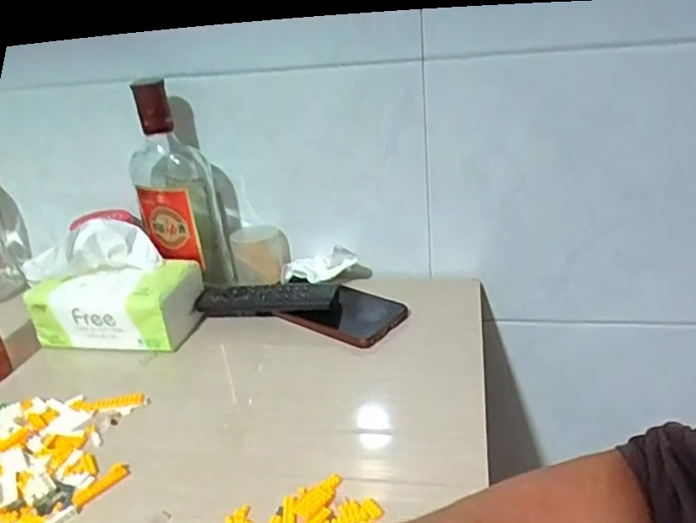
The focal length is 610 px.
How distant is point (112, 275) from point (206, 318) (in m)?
0.106

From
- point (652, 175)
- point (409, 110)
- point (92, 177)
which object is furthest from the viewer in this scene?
point (92, 177)

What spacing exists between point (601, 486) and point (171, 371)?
0.414m

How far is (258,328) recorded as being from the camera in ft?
2.113

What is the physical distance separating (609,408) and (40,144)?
0.750 meters

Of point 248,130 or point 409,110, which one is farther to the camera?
point 248,130

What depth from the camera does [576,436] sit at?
28.80 inches

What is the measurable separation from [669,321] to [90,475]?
1.980ft

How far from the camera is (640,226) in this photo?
668 millimetres

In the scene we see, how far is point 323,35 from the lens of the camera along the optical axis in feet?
2.327

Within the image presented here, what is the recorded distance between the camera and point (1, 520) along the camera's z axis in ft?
1.408

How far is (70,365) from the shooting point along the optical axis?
622 millimetres

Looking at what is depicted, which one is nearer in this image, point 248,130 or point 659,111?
point 659,111

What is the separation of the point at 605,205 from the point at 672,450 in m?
0.370

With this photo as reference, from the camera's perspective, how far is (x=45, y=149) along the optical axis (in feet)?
2.402

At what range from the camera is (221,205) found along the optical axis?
69.7 centimetres

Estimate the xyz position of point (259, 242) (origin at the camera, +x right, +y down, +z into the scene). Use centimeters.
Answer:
(-10.0, -2.2, 68.9)

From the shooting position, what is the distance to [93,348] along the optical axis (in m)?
0.628

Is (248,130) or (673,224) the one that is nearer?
(673,224)

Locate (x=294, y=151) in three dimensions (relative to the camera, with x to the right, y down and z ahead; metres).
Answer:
(-0.065, -0.134, 0.738)

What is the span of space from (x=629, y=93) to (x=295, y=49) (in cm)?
41.6

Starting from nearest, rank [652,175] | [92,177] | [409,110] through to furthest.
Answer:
1. [409,110]
2. [652,175]
3. [92,177]

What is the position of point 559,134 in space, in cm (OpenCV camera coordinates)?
(21.2, -12.7, 60.6)
